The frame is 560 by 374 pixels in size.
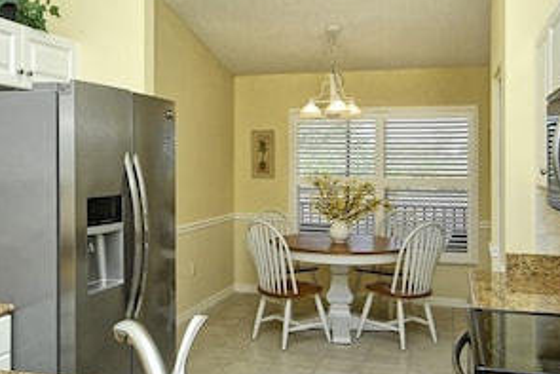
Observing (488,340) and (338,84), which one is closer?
(488,340)

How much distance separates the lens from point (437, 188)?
22.0 ft

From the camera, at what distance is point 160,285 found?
3031 mm

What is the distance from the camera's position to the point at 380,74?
6788 mm

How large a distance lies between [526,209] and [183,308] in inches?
135

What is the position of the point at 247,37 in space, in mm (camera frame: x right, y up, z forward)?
(-297, 1357, 5849)

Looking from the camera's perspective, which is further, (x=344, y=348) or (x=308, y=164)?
(x=308, y=164)

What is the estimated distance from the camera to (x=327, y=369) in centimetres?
461

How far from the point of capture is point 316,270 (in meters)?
6.40

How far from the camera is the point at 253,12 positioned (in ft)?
17.4

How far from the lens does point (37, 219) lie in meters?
2.38

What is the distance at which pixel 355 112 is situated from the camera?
5483 millimetres

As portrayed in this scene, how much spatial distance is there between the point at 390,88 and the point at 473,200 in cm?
138

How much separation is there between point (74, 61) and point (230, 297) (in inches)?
157

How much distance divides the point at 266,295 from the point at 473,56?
295 cm

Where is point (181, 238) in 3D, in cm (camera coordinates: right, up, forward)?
(-86, -44, 568)

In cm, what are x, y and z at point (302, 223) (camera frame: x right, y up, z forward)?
(23, -37, 704)

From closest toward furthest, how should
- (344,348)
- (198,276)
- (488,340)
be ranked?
1. (488,340)
2. (344,348)
3. (198,276)

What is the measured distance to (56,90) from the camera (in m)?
2.37

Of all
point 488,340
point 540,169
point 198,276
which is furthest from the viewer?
point 198,276

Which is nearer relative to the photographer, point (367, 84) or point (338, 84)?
point (338, 84)

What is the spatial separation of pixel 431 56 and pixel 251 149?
2.12 meters

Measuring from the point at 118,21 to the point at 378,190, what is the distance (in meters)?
4.07
